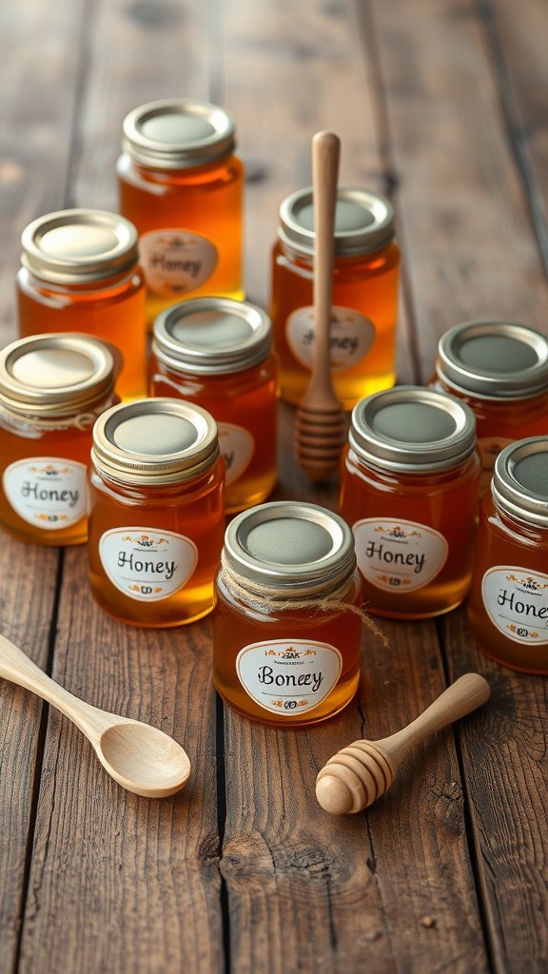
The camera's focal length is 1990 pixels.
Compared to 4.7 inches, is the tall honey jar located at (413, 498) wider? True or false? false
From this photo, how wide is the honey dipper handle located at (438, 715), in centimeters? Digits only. 1.3
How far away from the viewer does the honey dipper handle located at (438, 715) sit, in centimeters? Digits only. 91.8
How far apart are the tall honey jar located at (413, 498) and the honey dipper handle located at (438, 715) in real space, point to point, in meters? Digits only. 0.105
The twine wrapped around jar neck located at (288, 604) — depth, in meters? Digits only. 0.881
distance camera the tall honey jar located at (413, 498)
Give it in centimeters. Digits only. 95.0
